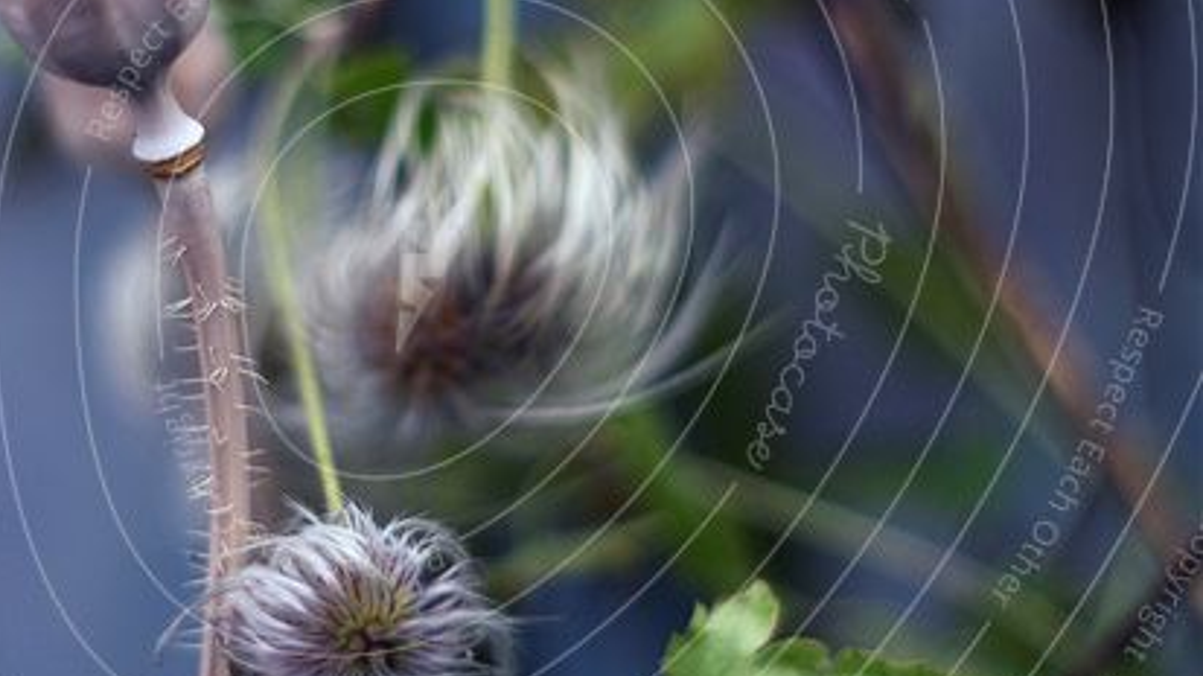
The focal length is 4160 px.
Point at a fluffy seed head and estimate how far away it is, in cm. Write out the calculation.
Location: (505, 266)
Opposite edges: (324, 359), (685, 173)
Size in pixels = sqrt((685 - 324)^2 + (359 - 173)^2) = 406 px
True size: about 4.8 cm
Distance from the camera = focal length * true size / size in pixels = 4160 * 4.8 / 406 = 49.2 cm
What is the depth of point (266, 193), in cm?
48.8
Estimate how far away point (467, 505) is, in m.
0.49
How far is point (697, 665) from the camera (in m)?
0.49
